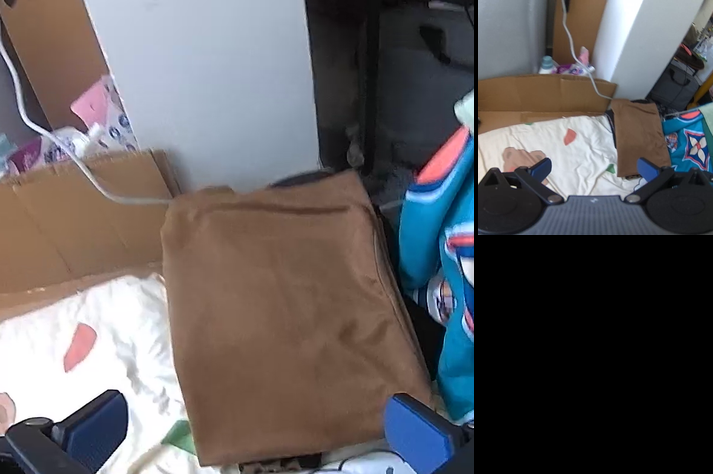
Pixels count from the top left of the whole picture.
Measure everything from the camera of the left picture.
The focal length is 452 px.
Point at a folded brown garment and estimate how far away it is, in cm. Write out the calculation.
Position in the image: (287, 317)
Opposite edges: (172, 347), (397, 285)
Apparent size = sqrt((397 - 172)^2 + (347 - 285)^2) = 233 px
Physical size ≈ 26.2 cm
Distance = focal length * physical size / apparent size = 452 * 26.2 / 233 = 50.8 cm
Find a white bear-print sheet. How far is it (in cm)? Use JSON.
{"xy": [26, 365], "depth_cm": 62.3}
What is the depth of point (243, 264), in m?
0.52
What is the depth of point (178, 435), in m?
0.53
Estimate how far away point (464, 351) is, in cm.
38.6
